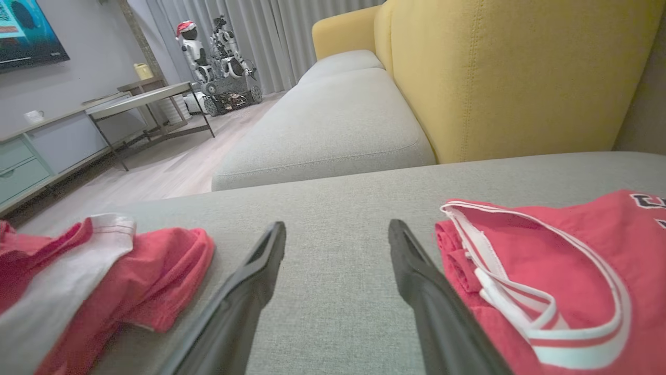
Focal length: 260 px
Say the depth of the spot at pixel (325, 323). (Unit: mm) 203
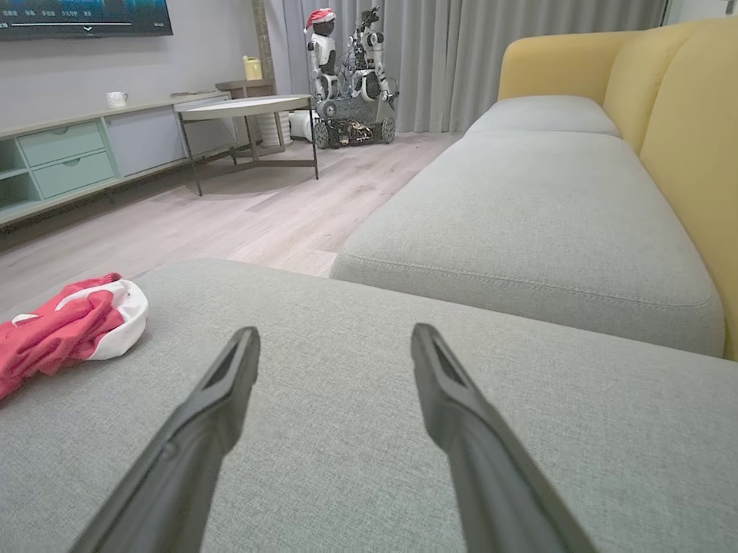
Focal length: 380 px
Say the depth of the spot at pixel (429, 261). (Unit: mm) 606
